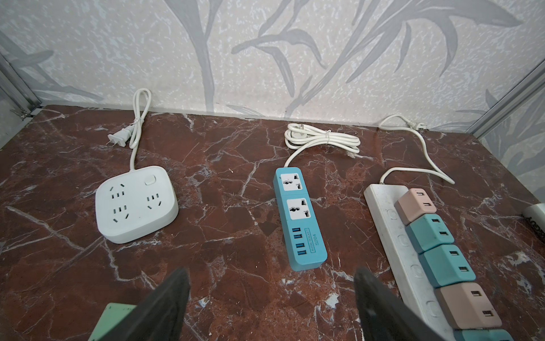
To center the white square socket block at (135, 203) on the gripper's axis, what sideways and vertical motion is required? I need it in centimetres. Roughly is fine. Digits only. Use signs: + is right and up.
(-20, -8)

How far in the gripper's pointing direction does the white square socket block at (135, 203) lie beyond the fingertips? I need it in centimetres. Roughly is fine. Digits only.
17

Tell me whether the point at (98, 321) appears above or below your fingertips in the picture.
Below

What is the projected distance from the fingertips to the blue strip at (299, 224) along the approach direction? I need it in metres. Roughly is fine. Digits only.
0.17

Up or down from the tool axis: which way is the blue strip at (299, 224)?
down

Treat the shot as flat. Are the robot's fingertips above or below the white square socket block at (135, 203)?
Below

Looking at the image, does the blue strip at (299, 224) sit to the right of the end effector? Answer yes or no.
Yes

